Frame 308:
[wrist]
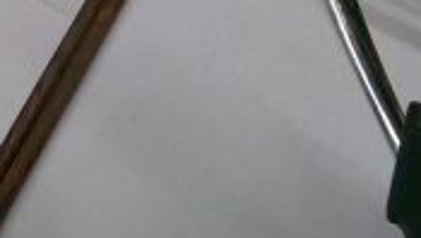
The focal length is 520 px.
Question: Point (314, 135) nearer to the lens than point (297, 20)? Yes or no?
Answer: yes

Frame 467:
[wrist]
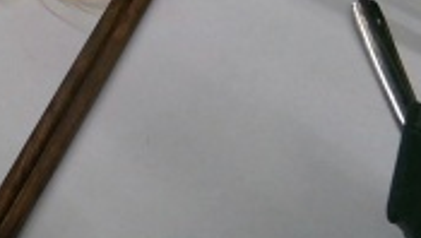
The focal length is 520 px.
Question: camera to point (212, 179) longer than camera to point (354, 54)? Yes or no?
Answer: no

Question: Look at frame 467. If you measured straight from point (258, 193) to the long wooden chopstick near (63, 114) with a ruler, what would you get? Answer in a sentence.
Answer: The real-world distance between point (258, 193) and the long wooden chopstick near (63, 114) is approximately 2.5 inches.

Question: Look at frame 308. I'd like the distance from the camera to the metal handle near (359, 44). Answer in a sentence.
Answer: Relative to the camera, the metal handle near (359, 44) sits at a depth of 7.4 inches.

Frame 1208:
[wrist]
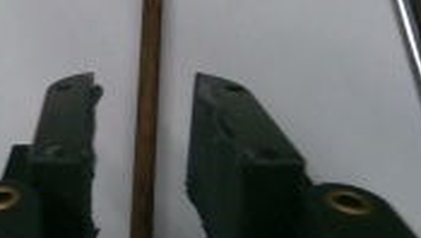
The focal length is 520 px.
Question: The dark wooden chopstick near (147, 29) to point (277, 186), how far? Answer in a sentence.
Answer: A string stretched from the dark wooden chopstick near (147, 29) to point (277, 186) would measure 3.5 inches.

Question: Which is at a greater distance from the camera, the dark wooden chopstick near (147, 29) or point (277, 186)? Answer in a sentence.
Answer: Comparing point (277, 186) and the dark wooden chopstick near (147, 29), the more distant object is the dark wooden chopstick near (147, 29).

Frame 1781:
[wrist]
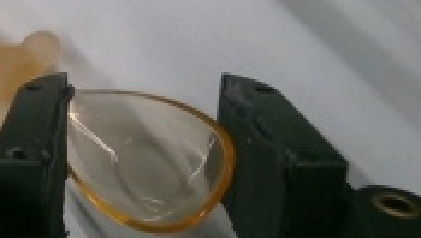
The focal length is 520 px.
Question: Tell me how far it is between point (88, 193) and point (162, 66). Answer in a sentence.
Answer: Point (162, 66) lies at a distance from point (88, 193) of about 1.8 inches.

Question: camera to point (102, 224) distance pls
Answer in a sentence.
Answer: The estimated depth of point (102, 224) from the camera is 4.1 inches.

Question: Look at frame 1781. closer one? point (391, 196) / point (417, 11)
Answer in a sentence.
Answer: Looking at point (391, 196) and point (417, 11), the camera sits closer to point (391, 196).

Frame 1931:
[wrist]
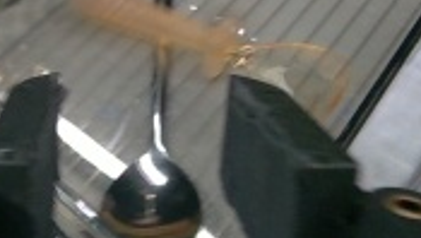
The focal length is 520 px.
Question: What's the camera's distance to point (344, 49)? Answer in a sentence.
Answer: The estimated depth of point (344, 49) from the camera is 10.0 inches.

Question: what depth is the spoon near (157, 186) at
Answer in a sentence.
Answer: The depth of the spoon near (157, 186) is 7.8 inches.

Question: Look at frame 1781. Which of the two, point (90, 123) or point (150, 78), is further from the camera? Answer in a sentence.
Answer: Between point (150, 78) and point (90, 123), the one that lies farther from the camera is point (150, 78).

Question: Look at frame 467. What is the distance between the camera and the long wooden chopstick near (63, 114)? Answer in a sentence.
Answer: The camera sees the long wooden chopstick near (63, 114) at a depth of 6.4 inches.

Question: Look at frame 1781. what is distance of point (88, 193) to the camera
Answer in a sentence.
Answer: Along the camera's viewing axis, point (88, 193) is 3.4 inches out.

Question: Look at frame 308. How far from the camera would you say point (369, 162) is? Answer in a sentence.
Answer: The z-distance from the camera to point (369, 162) is 6.4 inches.

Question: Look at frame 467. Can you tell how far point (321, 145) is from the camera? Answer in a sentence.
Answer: The distance between the lens and point (321, 145) is 6.4 inches.

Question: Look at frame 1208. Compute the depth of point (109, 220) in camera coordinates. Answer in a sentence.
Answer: The depth of point (109, 220) is 5.1 inches.

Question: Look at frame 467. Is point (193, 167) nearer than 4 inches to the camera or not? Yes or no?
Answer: no

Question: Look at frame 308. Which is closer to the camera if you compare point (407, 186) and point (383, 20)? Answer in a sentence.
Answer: Checking point (407, 186) against point (383, 20), the one with less depth is point (407, 186).

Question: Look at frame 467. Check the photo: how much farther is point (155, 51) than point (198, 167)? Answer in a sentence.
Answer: Along the optical axis, point (155, 51) is offset behind point (198, 167) by 1.1 inches.

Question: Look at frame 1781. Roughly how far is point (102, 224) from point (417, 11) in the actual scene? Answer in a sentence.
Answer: The distance from point (102, 224) to point (417, 11) is 3.3 inches.

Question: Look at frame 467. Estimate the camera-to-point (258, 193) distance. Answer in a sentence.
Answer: Along the camera's viewing axis, point (258, 193) is 6.0 inches out.

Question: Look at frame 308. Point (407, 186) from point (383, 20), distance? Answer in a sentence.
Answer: In the real scene, point (407, 186) and point (383, 20) are separated by 4.7 inches, point to point.

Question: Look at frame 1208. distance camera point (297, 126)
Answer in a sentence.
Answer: In camera coordinates, point (297, 126) has a depth of 5.8 inches.

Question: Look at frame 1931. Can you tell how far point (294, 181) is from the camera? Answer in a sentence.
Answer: The distance from the camera to point (294, 181) is 3.0 inches.

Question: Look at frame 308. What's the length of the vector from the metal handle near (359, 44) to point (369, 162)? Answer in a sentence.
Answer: The segment joining the metal handle near (359, 44) and point (369, 162) has a length of 1.8 inches.

